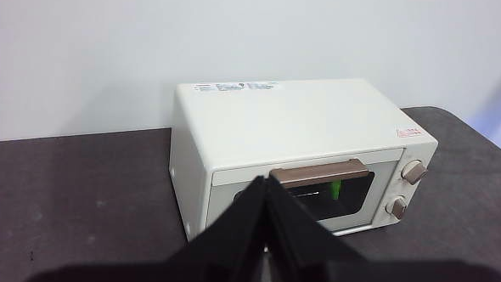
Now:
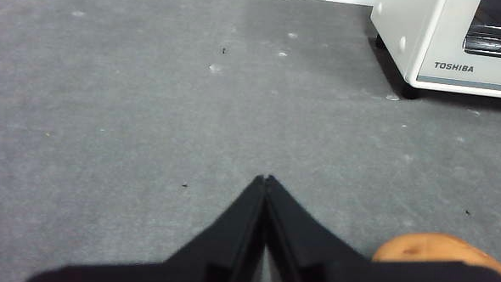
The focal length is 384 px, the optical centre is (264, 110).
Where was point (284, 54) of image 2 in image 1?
[93, 238]
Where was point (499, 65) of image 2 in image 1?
hidden
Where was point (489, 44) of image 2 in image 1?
hidden
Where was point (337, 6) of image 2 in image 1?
[143, 138]
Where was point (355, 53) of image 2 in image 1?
[159, 212]
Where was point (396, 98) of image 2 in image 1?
hidden
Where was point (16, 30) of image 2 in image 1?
out of view
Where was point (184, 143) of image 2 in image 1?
out of view
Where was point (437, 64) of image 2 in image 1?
hidden
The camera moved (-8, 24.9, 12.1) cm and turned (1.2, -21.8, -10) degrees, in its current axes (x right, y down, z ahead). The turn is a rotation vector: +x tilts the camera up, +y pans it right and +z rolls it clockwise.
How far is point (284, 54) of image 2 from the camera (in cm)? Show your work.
Same point in image 1: (93, 238)
Lens distortion: small
Without the rotation = (93, 238) rotated by (-1.2, 21.8, 10) degrees = (230, 218)
Disparity in y = 218 − 54 = 164 px
Pixels from centre = 218 − 110 = 108 px
Depth = (focal length × move down − pixels from centre × move ahead) / disparity = (384 × 24.9 − 108 × 12.1) / 164 = (9561.6 − 1306.8) / 164 = 8254.8 / 164 = 50.3 cm
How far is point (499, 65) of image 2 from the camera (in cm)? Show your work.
Same point in image 1: hidden, so can't triangulate
Depth by eye ≈ 39.8 cm
